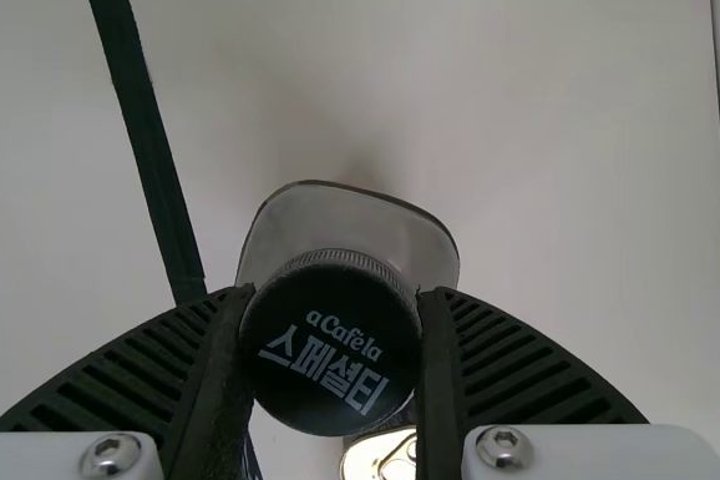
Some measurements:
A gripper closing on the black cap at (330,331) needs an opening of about 0.035 meters.
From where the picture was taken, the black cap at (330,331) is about 0.096 meters away.
